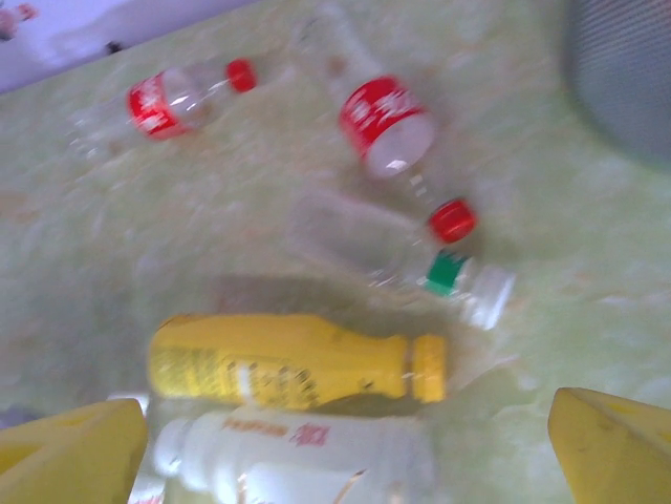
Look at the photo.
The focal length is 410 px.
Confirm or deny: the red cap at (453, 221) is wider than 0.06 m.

nope

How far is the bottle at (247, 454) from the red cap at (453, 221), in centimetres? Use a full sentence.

The red cap at (453, 221) lies at a distance from the bottle at (247, 454) of about 20.2 cm.

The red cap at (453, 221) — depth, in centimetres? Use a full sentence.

The range from the camera to the red cap at (453, 221) is 27.3 cm.

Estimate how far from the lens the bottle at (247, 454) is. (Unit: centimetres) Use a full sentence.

Along the camera's viewing axis, the bottle at (247, 454) is 26.0 cm out.

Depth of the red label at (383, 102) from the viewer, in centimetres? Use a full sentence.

The z-distance from the camera to the red label at (383, 102) is 29.4 cm.

